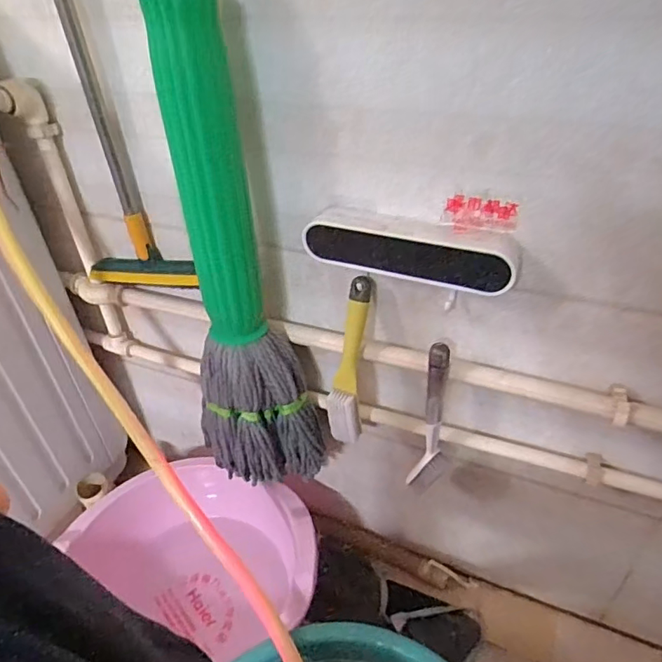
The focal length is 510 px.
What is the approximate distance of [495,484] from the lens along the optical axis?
73.0cm

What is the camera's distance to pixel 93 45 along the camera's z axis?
1.887 feet

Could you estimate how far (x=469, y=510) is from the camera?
800 mm

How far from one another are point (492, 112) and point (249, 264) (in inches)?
11.62

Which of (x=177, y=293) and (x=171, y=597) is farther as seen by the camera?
(x=171, y=597)

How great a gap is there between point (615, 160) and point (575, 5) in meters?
0.13

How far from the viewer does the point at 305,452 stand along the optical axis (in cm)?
72.8

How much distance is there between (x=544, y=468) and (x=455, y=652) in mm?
382

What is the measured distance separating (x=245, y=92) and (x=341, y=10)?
0.13m

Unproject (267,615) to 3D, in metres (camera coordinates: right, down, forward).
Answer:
(-0.082, 0.368, 0.658)

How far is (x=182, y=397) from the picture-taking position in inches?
37.69

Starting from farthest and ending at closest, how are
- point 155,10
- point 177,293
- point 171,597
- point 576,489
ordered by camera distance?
1. point 171,597
2. point 177,293
3. point 576,489
4. point 155,10

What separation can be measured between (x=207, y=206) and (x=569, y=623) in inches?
33.01

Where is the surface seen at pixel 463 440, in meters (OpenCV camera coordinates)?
(0.178, 0.147, 0.682)

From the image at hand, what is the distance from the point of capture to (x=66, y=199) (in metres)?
0.72

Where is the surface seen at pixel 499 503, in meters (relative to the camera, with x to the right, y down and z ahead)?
(0.251, 0.257, 0.757)

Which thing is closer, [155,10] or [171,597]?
[155,10]

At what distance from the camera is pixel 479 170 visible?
49.1 cm

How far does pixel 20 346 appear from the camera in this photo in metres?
0.74

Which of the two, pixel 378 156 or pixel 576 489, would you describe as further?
pixel 576 489

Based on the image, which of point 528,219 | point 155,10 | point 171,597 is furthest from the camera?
point 171,597

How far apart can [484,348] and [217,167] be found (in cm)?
36.3

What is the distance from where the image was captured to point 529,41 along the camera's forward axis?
41.0 centimetres
